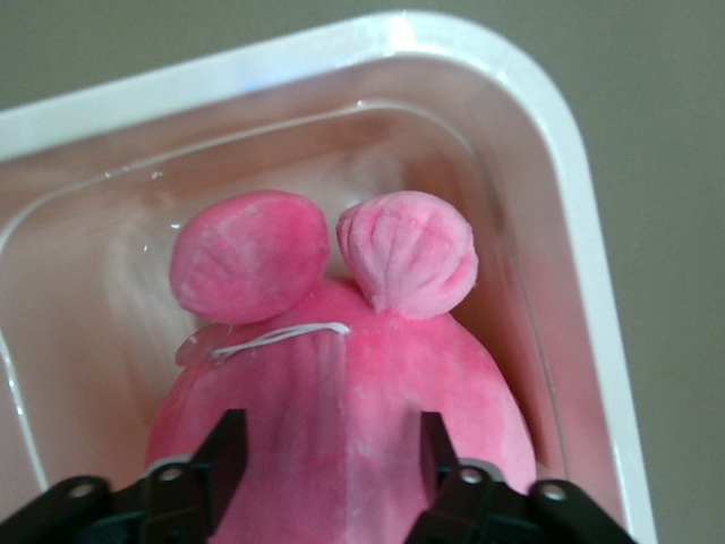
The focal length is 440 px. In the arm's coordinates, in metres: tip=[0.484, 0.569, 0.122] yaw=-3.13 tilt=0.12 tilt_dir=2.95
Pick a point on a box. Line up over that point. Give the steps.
Box: pixel (341, 113)
Spot straight below the gripper: (336, 433)
Gap right in the image ~ 0.008 m
Gap up in the image ~ 0.125 m
Image right, in the arm's axes = (cos(yaw), sin(yaw)) = (cos(-3.13), sin(-3.13)) = (-1.000, -0.012)
Image up, in the arm's axes = (-sin(yaw), cos(yaw)) = (0.012, -1.000)
Move = gap right * image right + gap up * image up = 0.008 * (-1.000, -0.012) + 0.125 * (0.012, -1.000) = (-0.007, -0.125) m
Goal = tip + move = (0.484, 0.569) + (-0.007, -0.125) = (0.477, 0.444) m
Length of the move = sqrt((-0.007)**2 + (-0.125)**2) = 0.125 m
Lined up before the move (within 0.02 m)? 0.125 >= 0.02, so no
